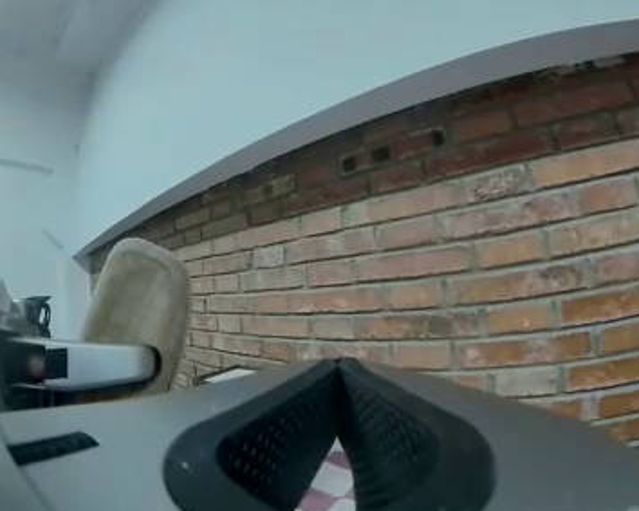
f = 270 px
How far would I have to move to get from the point at column 354, row 349 to the point at column 296, row 159 in a straight line? (in centimeters) Return JSON. -> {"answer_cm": 46.5}
The point at column 105, row 246 is less than 80 cm from camera, true? Return JSON. -> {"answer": false}
Of the point at column 354, row 349 and the point at column 296, row 159, which one is farther from the camera? Return JSON. -> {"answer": "point at column 296, row 159"}
Please give distance of the point at column 250, row 13 from the point at column 468, row 167. (in centimeters) Return JSON. -> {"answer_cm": 70.4}
is the camera less than 25 cm away from the point at column 250, row 13
Return JSON. -> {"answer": false}
How far into the scene is the point at column 544, row 354, counting from the camera? (in centimeters) Return JSON. -> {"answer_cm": 35.5}
Find the real distance, not the image one, between the point at column 419, row 219 and the point at column 105, row 246. (in centimeters) Return JSON. -> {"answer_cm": 192.7}
